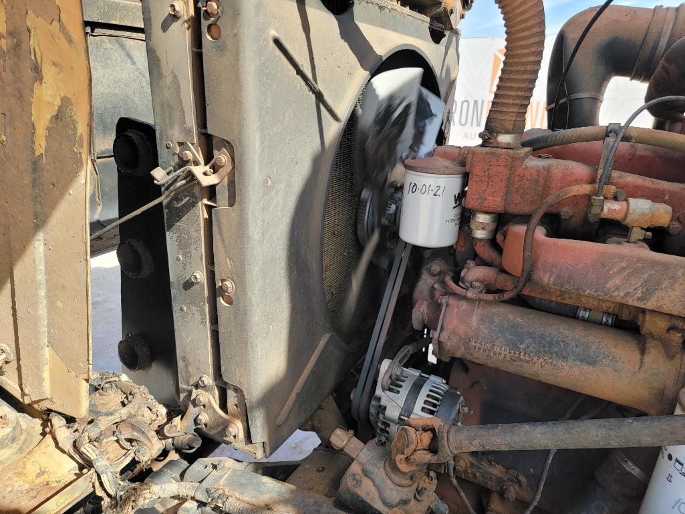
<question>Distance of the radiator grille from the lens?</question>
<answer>132 cm.</answer>
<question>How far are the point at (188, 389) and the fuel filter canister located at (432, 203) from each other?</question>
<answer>58 cm.</answer>
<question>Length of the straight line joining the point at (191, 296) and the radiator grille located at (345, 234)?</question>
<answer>38 cm.</answer>
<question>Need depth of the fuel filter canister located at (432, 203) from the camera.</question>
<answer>118 cm.</answer>
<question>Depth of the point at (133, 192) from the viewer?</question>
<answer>123 cm.</answer>
